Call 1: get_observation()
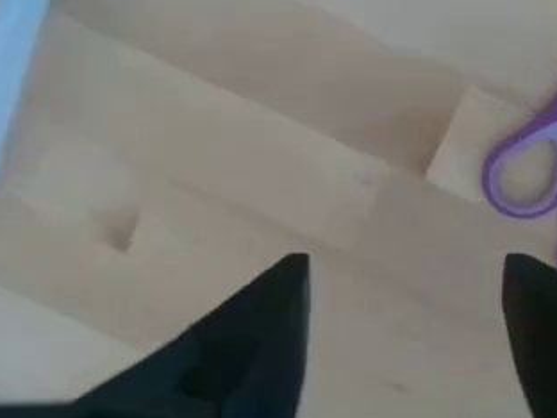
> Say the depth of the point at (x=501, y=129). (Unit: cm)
I'd estimate 22.7 cm.
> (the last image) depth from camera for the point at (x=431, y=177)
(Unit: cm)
Estimated at 24.1 cm.
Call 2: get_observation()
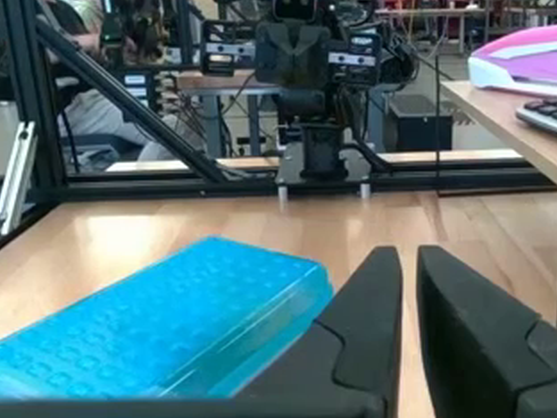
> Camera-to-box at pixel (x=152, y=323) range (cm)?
Estimated at 38.0 cm.
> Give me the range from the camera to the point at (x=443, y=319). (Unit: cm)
8.6 cm, roughly.
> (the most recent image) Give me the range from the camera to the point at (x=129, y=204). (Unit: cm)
About 78.7 cm.
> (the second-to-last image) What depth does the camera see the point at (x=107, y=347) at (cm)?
It's roughly 31.5 cm from the lens.
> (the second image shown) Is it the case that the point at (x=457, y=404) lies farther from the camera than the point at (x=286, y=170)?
No
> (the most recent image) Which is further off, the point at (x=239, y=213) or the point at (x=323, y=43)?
It would be the point at (x=239, y=213).
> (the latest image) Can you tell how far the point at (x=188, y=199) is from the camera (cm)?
It's 78.6 cm away.
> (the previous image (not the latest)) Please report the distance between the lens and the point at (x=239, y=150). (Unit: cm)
Estimated at 26.5 cm.
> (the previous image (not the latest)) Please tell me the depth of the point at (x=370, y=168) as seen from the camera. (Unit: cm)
It's roughly 24.8 cm from the lens.
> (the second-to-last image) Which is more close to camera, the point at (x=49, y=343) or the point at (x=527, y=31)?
The point at (x=527, y=31) is nearer the lens.
